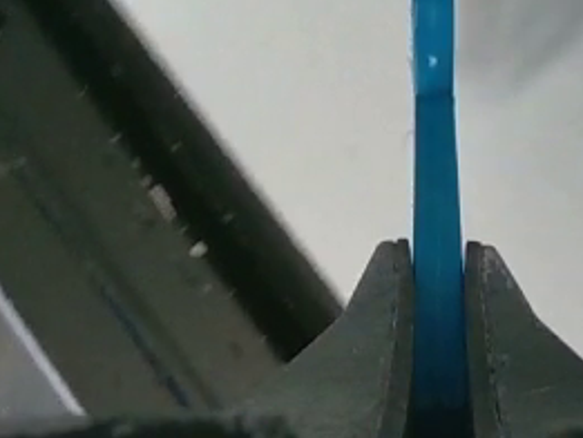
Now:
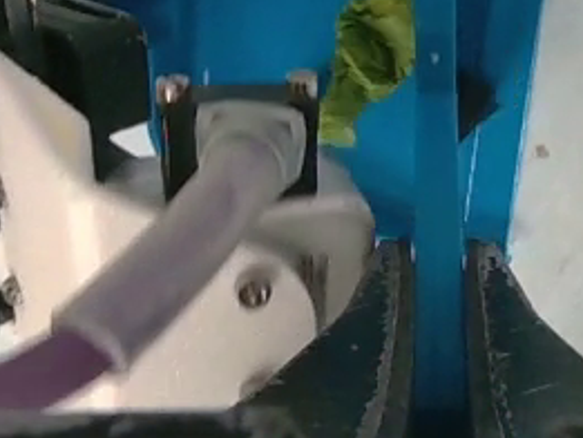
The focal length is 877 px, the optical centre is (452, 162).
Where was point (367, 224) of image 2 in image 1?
moved
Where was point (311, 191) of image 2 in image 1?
moved
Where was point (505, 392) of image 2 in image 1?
on the gripper
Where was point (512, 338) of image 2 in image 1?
on the gripper
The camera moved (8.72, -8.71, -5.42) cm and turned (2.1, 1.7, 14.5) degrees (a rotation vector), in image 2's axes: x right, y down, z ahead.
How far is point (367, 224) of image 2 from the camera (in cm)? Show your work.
Match in image 1: it moved, so can't triangulate
Estimated depth ~ 14.5 cm
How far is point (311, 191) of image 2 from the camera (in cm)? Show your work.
Match in image 1: it moved, so can't triangulate
Estimated depth ~ 14.0 cm
